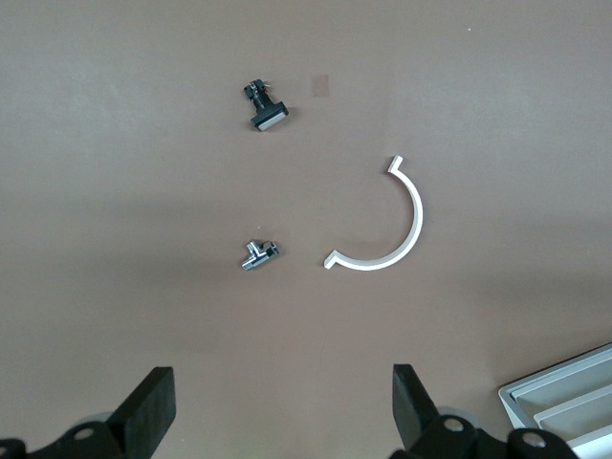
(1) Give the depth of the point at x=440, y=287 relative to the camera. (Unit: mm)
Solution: Approximately 578 mm.
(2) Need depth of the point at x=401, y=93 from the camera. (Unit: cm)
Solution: About 51.9 cm from the camera.
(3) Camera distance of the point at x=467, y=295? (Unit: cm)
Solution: Around 57.9 cm.
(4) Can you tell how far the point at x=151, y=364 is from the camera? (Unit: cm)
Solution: Estimated at 62.0 cm.
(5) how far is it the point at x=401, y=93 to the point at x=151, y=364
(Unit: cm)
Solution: Somewhere around 58.4 cm.
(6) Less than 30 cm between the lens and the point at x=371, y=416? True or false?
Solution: false
